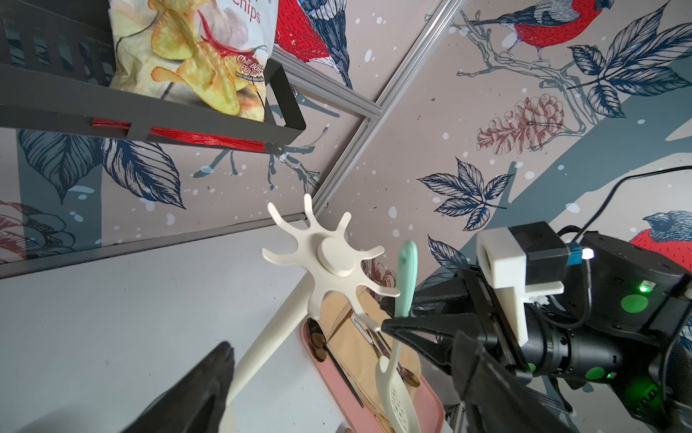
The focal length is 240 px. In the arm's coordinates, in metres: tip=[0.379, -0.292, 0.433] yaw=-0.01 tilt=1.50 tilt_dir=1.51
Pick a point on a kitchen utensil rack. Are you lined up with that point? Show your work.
Kitchen utensil rack: pixel (329, 258)
Spot straight below the gripper: below the image
Offset right in the image ~ 0.001 m
Offset up in the image ~ 0.067 m
Image right, in the arm's axes = (cos(yaw), sin(yaw)) = (cos(-0.01), sin(-0.01)) = (1.000, -0.010)
Image up, in the arm's axes = (-sin(yaw), cos(yaw)) = (0.010, 1.000)
Move = offset right * image right + offset up * image up = 0.001 * (1.000, -0.010) + 0.067 * (0.010, 1.000) = (0.002, 0.067) m
Target = tip + move = (0.379, -0.292) + (0.002, 0.067) = (0.381, -0.225) m
Distance to move = sqrt(0.002**2 + 0.067**2) = 0.067 m
Lined up (within 0.02 m)? 0.067 >= 0.02, so no
